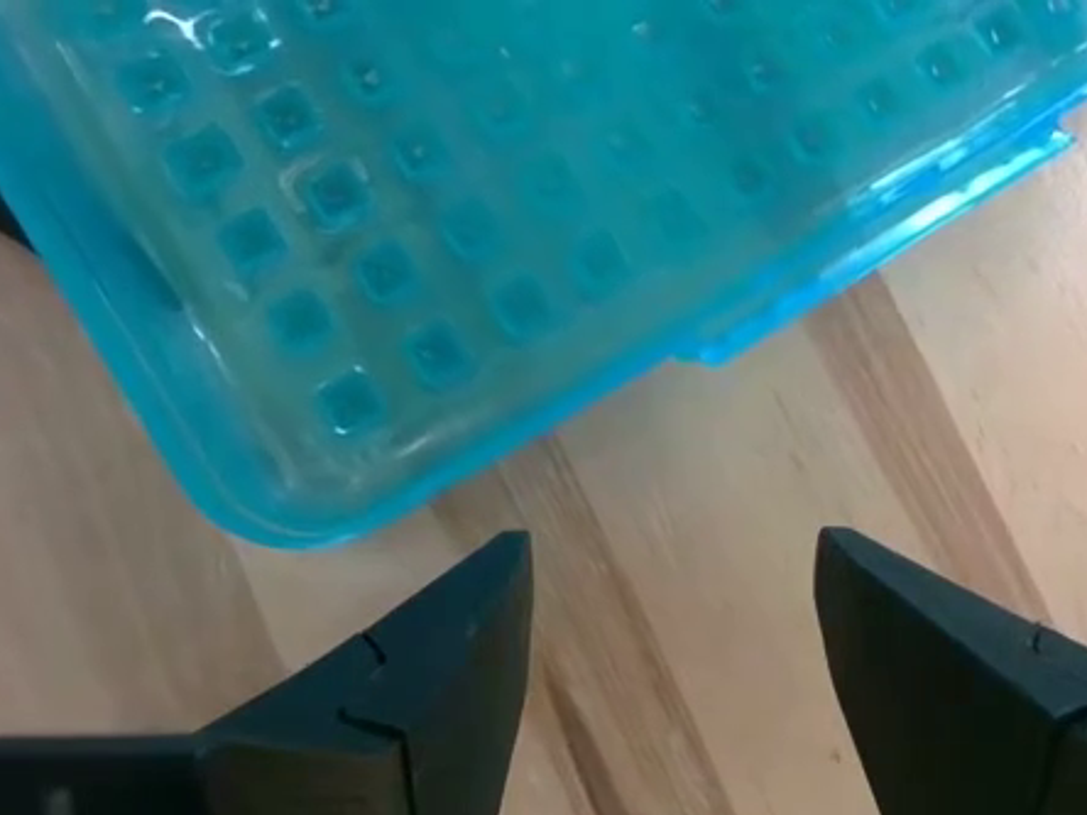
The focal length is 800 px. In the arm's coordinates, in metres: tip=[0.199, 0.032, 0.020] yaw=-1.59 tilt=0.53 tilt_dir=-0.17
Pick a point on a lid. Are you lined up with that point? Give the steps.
Lid: pixel (552, 197)
Spot straight below the gripper: (660, 572)
Error right in the image ≈ -0.021 m
Error up in the image ≈ 0.069 m
Image right, in the arm's axes = (cos(yaw), sin(yaw)) = (cos(-1.59), sin(-1.59)) = (-0.019, -1.000)
Image up, in the arm's axes = (-sin(yaw), cos(yaw)) = (1.000, -0.019)
Move = error right * image right + error up * image up = -0.021 * (-0.019, -1.000) + 0.069 * (1.000, -0.019) = (0.069, 0.020) m
Goal = tip + move = (0.199, 0.032) + (0.069, 0.020) = (0.268, 0.052) m
Length of the move = sqrt(0.069^2 + 0.020^2) = 0.072 m
Lined up (within 0.02 m)? 0.072 >= 0.02, so no
